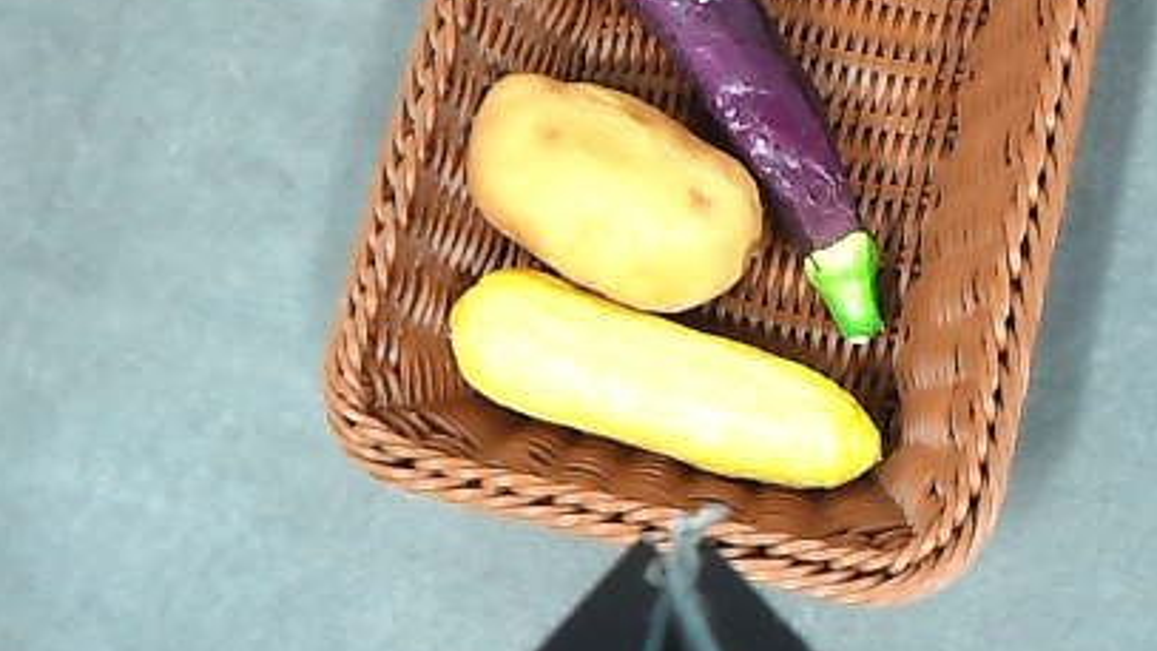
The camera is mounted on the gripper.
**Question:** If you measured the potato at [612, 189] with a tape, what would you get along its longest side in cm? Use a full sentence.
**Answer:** The actual length of the potato at [612, 189] is close to 9.0 centimetres.

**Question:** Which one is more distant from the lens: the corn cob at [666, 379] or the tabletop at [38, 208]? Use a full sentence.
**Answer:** Comparing the corn cob at [666, 379] with the tabletop at [38, 208], the object at greater depth is the tabletop.

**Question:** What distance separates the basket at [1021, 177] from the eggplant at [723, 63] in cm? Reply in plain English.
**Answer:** Straight-line distance, the basket at [1021, 177] to the eggplant at [723, 63]: 9.3 centimetres.

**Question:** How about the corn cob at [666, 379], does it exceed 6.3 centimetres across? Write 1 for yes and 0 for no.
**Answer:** 0

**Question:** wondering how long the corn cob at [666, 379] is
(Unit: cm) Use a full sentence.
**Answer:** Lengthwise, the corn cob at [666, 379] comes in at around 13.1 centimetres.

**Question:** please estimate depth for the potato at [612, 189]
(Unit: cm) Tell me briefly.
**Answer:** The potato at [612, 189] is at a depth of 35.8 centimetres.

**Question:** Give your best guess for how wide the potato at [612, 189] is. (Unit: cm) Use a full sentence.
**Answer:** To grasp the potato at [612, 189], the gripper must open about 5.4 centimetres.

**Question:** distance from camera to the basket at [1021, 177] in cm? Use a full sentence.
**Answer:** Seen from the camera, the basket at [1021, 177] lies at a depth of 35.4 centimetres.

